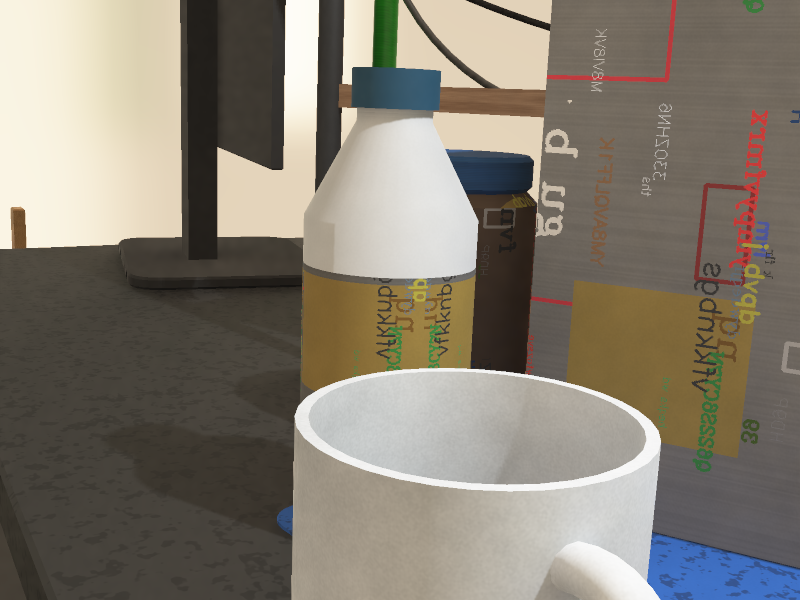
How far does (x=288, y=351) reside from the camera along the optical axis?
586 mm

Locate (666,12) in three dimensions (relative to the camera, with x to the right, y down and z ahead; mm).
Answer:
(90, -97, 319)

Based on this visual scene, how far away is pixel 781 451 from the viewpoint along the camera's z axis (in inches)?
12.74

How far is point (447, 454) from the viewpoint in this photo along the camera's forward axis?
253 millimetres

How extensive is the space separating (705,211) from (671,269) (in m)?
0.023

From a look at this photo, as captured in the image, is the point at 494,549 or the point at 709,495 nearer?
the point at 494,549

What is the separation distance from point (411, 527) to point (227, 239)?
80.7 cm

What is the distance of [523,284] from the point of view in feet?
1.317

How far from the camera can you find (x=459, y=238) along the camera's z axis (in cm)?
31.1

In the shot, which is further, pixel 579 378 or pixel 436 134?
pixel 579 378

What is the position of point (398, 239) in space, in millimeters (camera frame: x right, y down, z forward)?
(0, -19, 301)

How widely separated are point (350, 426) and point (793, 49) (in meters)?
0.189

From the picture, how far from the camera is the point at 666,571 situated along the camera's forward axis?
32.3 centimetres

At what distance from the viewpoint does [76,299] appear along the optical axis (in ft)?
2.313

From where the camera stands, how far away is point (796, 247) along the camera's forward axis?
0.311m

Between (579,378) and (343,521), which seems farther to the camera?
(579,378)

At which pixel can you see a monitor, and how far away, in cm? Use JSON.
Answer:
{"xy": [236, 122], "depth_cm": 72.8}
